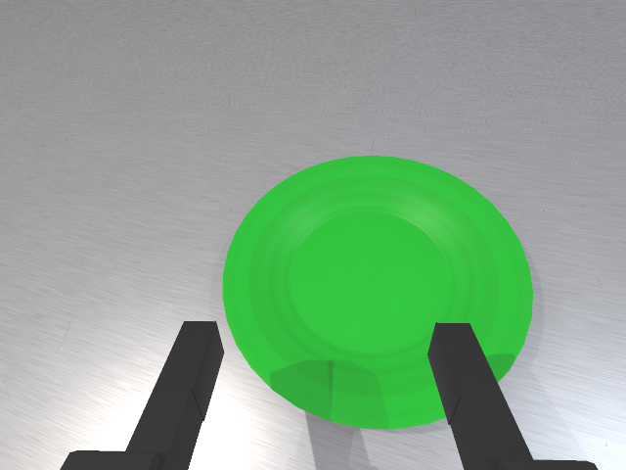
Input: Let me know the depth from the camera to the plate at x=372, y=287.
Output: 208 millimetres.
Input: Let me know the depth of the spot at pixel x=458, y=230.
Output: 216 millimetres.
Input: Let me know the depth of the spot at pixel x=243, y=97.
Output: 348 millimetres.
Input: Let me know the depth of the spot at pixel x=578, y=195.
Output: 233 millimetres.
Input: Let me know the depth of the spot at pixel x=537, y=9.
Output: 379 millimetres.
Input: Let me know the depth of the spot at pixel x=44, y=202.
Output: 293 millimetres.
